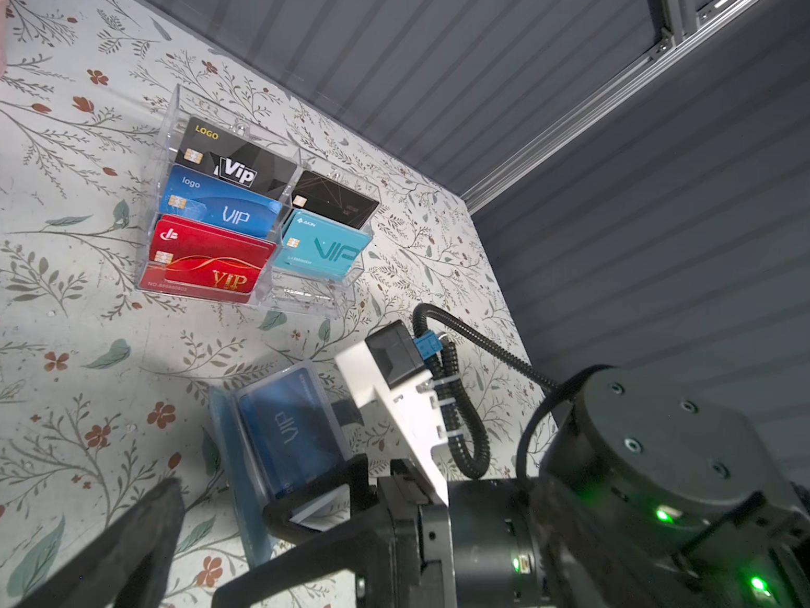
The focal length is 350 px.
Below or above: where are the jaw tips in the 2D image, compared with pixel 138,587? above
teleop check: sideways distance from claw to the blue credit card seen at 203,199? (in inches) 4.4 inches left
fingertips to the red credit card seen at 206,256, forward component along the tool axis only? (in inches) 7.8 inches
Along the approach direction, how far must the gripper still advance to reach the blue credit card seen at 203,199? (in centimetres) 20.7 centimetres
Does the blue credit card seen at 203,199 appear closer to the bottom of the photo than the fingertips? no
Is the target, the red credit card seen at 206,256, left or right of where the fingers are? left
